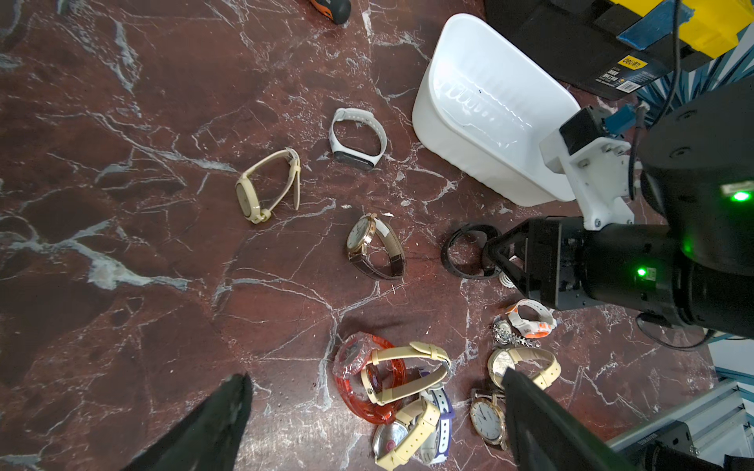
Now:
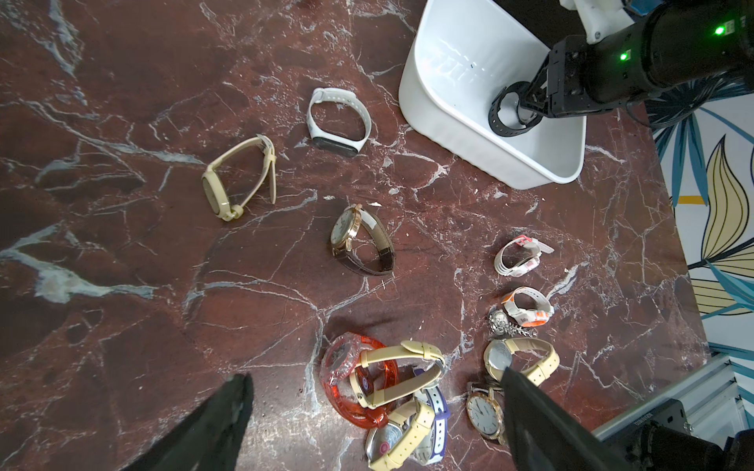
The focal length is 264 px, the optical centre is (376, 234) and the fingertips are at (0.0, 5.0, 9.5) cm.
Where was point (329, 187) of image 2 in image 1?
[347, 196]
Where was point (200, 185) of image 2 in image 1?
[233, 190]
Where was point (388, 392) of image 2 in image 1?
[395, 391]
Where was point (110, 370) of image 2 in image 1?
[146, 353]
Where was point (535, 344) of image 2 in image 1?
[537, 353]
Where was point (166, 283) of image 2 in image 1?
[199, 277]
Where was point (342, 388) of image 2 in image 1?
[353, 385]
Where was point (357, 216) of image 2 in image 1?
[372, 224]
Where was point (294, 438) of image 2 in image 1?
[307, 430]
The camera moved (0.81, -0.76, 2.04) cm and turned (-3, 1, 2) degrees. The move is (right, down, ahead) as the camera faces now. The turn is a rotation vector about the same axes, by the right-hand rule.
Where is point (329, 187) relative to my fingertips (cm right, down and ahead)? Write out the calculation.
In image 1: (347, 196)
Lens distortion: small
Corrected for the turn = (347, 196) rotated by (3, -1, -2) degrees = (340, 183)
Disparity in x = 340 - 329 = 11 px
Pixels from centre = 340 - 376 = -36 px
Depth = (focal length × move right - pixels from centre × move ahead) / disparity = (264 × 0.81 - (-36) × 2.04) / 11 = (213.84 - (-73.44)) / 11 = 287.28 / 11 = 26.1 cm
Right of the camera ≈ -4.6 cm
Down from the camera ≈ -4.4 cm
From the fingertips = (right, down, depth) - fingertips = (-4.6, -4.4, 26.1) - (0.0, 5.0, 9.5) = (-4.6, -9.4, 16.6) cm
Between the fingers? no
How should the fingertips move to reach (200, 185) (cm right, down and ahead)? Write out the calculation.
In image 1: (233, 190)
Lens distortion: small
Corrected for the turn = (233, 190) rotated by (3, -1, -2) degrees = (224, 180)
Disparity in x = 224 - 200 = 24 px
Pixels from centre = 224 - 376 = -152 px
Depth = (focal length × move right - pixels from centre × move ahead) / disparity = (264 × 0.81 - (-152) × 2.04) / 24 = (213.84 - (-310.08)) / 24 = 523.92 / 24 = 21.8 cm
Right of the camera ≈ -14.6 cm
Down from the camera ≈ -3.8 cm
From the fingertips = (right, down, depth) - fingertips = (-14.6, -3.8, 21.8) - (0.0, 5.0, 9.5) = (-14.6, -8.8, 12.3) cm
Between the fingers? no
